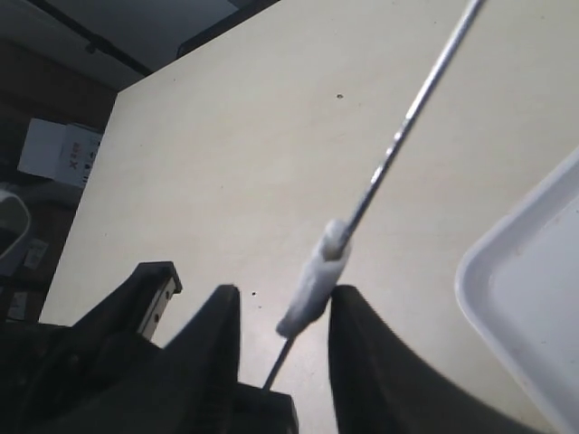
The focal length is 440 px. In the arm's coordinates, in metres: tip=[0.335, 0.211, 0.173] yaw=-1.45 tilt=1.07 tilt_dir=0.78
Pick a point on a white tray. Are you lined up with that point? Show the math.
White tray: at (517, 276)
Going straight down, the gripper lands at: (542, 358)
Offset right in the picture: about -0.005 m
Offset up in the picture: about 0.045 m
Picture right, in the arm's axes = (cos(yaw), sin(yaw)) = (cos(-1.45), sin(-1.45)) = (0.121, -0.993)
Picture up, in the arm's axes = (-sin(yaw), cos(yaw)) = (0.993, 0.121)
Move = offset right * picture right + offset up * picture up = -0.005 * (0.121, -0.993) + 0.045 * (0.993, 0.121) = (0.044, 0.010) m
Target = tip + move = (0.335, 0.211) + (0.044, 0.010) = (0.379, 0.221) m
Distance to move = sqrt(0.044^2 + 0.010^2) = 0.045 m
Lined up (within 0.02 m)? 0.045 >= 0.02, so no
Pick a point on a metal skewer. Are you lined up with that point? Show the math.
Metal skewer: at (469, 14)
Going straight down, the gripper lands at: (542, 358)
Offset right in the picture: about -0.005 m
Offset up in the picture: about 0.250 m
Picture right, in the arm's axes = (cos(yaw), sin(yaw)) = (cos(-1.45), sin(-1.45)) = (0.121, -0.993)
Picture up, in the arm's axes = (-sin(yaw), cos(yaw)) = (0.993, 0.121)
Move = offset right * picture right + offset up * picture up = -0.005 * (0.121, -0.993) + 0.250 * (0.993, 0.121) = (0.248, 0.035) m
Target = tip + move = (0.335, 0.211) + (0.248, 0.035) = (0.583, 0.246) m
Distance to move = sqrt(0.248^2 + 0.035^2) = 0.250 m
Lined up (within 0.02 m)? 0.250 >= 0.02, so no
